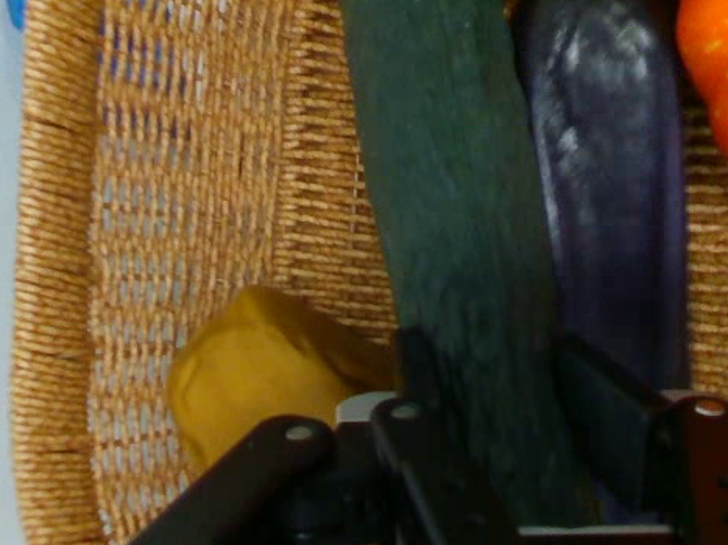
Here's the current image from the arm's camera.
Q: How much further from the camera does the surface at (343, 299) appear to be than the surface at (652, 309)? In inches, please. Tell me briefly.
A: Estimated 3.4 inches.
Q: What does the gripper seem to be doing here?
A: It seems to be reaching for the long green vegetable in the basket.
Q: depth from camera for the cucumber seen at (441, 181)
In inches, please. Tell me briefly.
A: Somewhere near 7.9 inches.
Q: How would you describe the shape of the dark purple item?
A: Long with a rounded end
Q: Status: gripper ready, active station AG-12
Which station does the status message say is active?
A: AG-12
Q: What's the as-the-crow-flies distance from the cucumber seen at (441, 181) to the surface at (22, 165)? In inches, please. Answer in a sentence.
A: My estimate is 5.1 inches.
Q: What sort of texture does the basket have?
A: Woven, rope-like strands
